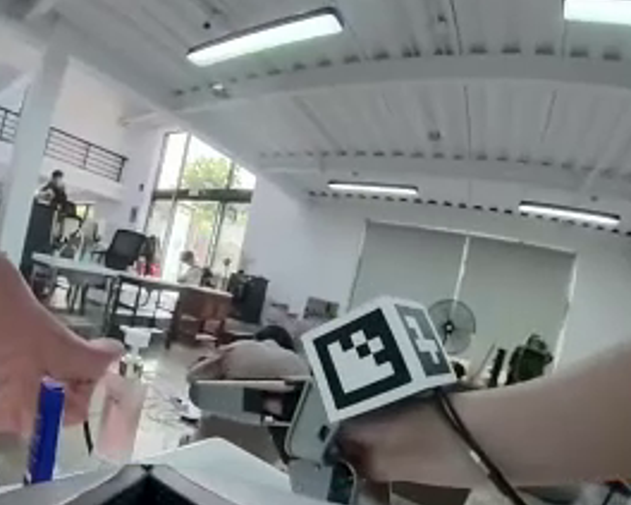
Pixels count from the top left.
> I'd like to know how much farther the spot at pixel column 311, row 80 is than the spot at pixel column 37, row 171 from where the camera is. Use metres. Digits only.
0.88
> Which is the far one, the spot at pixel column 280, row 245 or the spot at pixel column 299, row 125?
spot at pixel column 280, row 245
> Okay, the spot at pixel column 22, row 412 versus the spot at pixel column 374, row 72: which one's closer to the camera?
spot at pixel column 22, row 412
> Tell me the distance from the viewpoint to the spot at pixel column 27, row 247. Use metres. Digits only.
2.52
